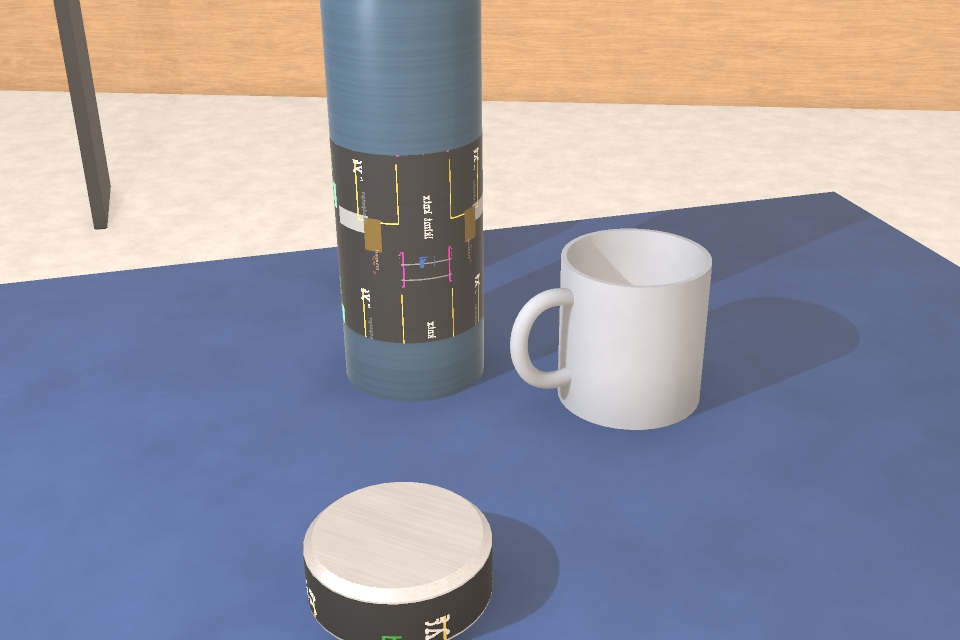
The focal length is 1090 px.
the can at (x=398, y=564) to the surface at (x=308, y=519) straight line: 101 mm.
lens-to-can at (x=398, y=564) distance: 469 mm.
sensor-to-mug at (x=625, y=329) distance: 601 mm.
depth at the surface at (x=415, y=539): 484 mm.
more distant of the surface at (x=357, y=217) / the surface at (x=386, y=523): The surface at (x=357, y=217).
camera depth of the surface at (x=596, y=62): 3582 mm.
